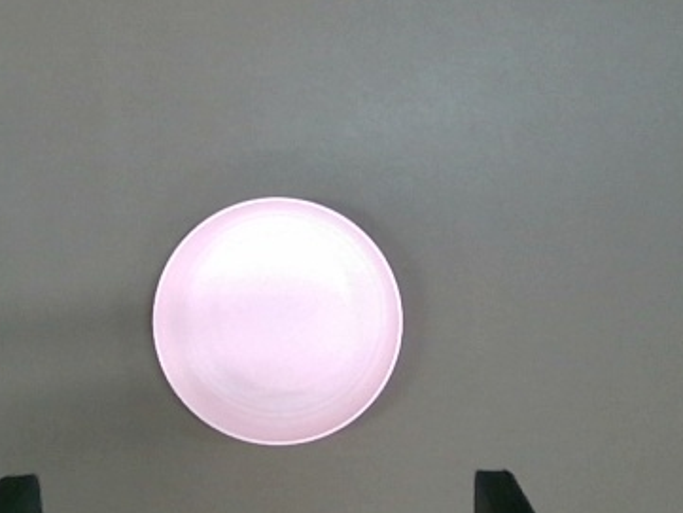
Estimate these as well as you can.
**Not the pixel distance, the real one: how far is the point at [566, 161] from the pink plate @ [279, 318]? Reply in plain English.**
Roughly 10.5 inches in a straight line.

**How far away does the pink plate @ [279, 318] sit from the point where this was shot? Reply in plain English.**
Roughly 23.6 inches from the viewpoint.

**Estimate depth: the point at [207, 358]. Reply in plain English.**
Somewhere near 23.5 inches.

